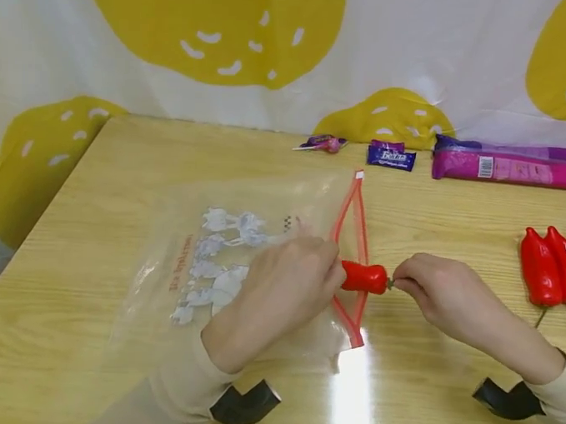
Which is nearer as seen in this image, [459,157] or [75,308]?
[75,308]

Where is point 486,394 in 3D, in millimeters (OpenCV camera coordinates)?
(196, 196, 360)

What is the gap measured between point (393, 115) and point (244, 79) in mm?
248

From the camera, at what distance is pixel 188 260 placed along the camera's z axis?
53.5 centimetres

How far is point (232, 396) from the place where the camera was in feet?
1.18

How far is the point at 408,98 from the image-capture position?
572mm

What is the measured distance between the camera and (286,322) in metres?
0.34

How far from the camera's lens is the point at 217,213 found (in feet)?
1.84

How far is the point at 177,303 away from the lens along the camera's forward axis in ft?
1.64

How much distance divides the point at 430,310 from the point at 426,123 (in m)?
0.38

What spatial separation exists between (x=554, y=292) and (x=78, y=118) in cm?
73.5

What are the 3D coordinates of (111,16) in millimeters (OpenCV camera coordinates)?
(-222, -287, 537)

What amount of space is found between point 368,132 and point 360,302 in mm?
351

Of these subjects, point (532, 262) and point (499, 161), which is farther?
point (499, 161)

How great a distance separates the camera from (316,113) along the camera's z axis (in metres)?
0.63

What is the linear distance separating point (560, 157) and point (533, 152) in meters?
0.06

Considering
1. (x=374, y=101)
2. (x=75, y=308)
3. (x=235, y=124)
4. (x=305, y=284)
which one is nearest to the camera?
(x=305, y=284)

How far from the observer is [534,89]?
0.52 m

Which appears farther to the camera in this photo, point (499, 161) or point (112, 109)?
point (112, 109)

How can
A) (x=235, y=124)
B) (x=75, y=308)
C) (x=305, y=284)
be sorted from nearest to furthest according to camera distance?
(x=305, y=284)
(x=75, y=308)
(x=235, y=124)

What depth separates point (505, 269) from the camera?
20.93 inches

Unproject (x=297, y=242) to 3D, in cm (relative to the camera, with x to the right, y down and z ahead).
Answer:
(1.5, 3.1, 37.2)

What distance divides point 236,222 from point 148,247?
113 millimetres
